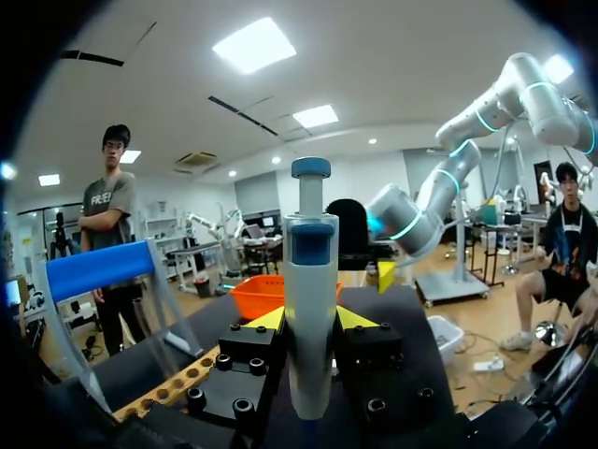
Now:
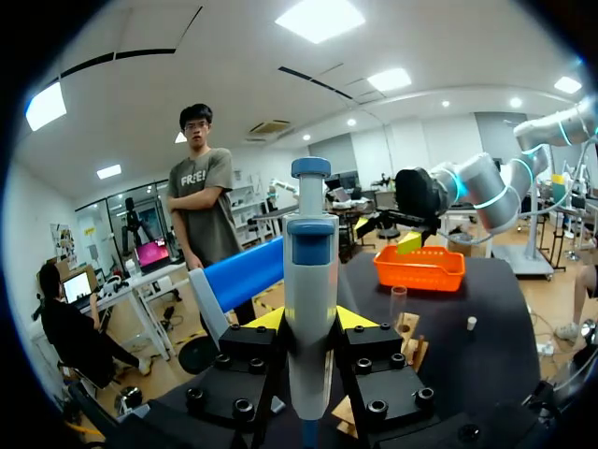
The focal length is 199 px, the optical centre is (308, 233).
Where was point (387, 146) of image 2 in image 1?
hidden
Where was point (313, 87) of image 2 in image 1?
[240, 121]
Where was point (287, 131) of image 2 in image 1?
[213, 165]
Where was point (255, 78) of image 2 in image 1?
[186, 105]
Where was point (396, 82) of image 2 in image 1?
[323, 119]
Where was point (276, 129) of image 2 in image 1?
[203, 162]
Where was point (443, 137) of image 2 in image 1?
[368, 174]
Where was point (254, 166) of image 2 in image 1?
[180, 198]
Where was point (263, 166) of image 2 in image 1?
[189, 199]
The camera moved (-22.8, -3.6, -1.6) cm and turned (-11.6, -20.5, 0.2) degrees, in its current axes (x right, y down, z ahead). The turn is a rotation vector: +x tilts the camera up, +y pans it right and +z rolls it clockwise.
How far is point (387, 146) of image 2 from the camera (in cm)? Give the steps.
Same point in image 1: hidden, so can't triangulate
Estimated depth ~ 477.9 cm
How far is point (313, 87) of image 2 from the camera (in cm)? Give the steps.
Same point in image 1: (240, 121)
Lens distortion: too large to triangulate
Estimated depth ~ 239.3 cm
